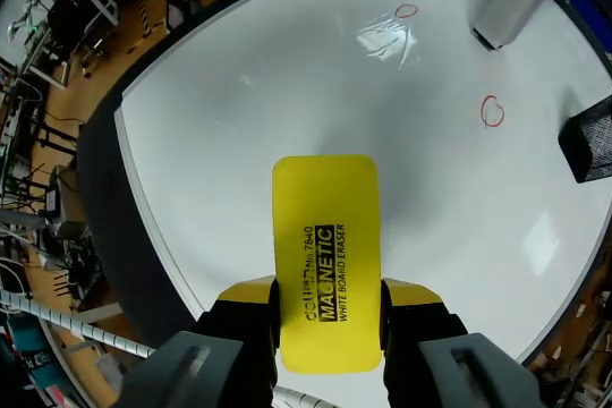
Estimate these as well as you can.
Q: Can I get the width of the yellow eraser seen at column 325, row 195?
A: I'd say 4.4 centimeters.
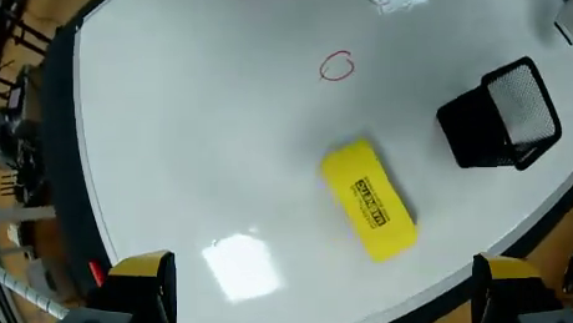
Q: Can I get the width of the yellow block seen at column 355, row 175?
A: I'd say 4.8 centimeters.
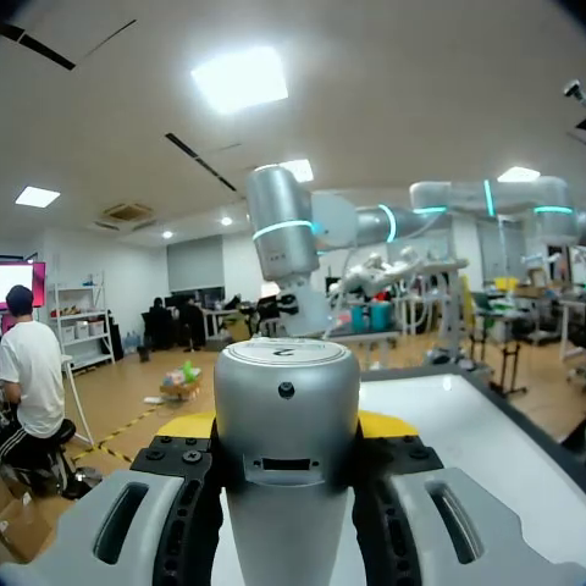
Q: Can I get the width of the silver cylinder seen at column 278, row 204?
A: I'd say 9.2 centimeters.
